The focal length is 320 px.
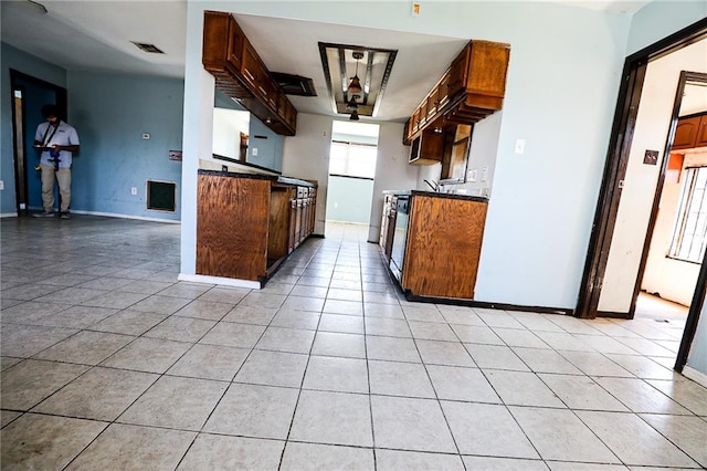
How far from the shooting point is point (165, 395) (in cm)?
122

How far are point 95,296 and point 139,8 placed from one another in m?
2.69

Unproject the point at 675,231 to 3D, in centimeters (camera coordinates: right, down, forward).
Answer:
(370, -4, 365)

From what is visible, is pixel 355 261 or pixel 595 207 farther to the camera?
pixel 355 261

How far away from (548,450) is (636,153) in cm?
253

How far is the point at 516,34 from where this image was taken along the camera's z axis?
2.41m

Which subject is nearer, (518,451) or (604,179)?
(518,451)

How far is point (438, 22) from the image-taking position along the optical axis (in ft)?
7.80

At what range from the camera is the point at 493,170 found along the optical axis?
257 cm

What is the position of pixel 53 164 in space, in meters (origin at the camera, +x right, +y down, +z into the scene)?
(-4.52, -1.07, 4.79)

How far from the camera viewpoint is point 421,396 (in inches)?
53.9

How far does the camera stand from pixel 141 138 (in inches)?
217

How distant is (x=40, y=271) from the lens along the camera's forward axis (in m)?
2.47

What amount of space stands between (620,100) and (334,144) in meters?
6.75

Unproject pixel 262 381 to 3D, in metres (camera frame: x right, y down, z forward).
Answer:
(-0.39, 0.63, 1.36)

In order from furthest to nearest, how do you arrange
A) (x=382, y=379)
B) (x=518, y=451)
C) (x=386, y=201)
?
(x=386, y=201), (x=382, y=379), (x=518, y=451)

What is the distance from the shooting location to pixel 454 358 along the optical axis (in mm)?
1741

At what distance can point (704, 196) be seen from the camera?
3.45 metres

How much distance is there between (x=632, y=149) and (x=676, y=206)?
1.86m

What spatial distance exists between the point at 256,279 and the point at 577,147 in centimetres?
279

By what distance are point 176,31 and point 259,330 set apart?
343cm

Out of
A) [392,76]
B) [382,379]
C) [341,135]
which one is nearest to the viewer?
[382,379]

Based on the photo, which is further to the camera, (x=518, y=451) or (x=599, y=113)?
(x=599, y=113)
